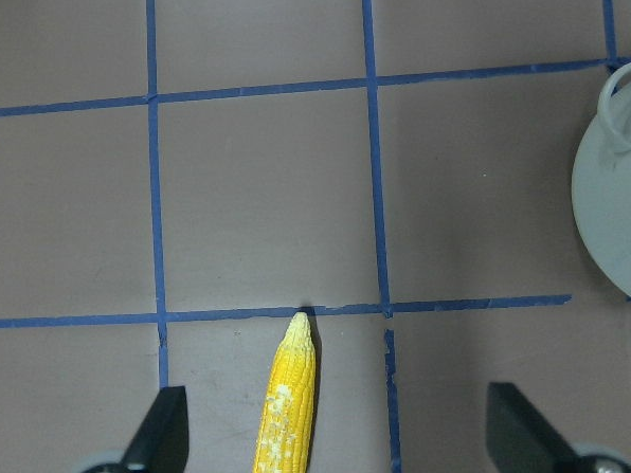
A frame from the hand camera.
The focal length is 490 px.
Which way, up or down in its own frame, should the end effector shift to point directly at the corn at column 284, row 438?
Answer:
Down.
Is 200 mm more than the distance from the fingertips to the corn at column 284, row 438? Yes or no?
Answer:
No.
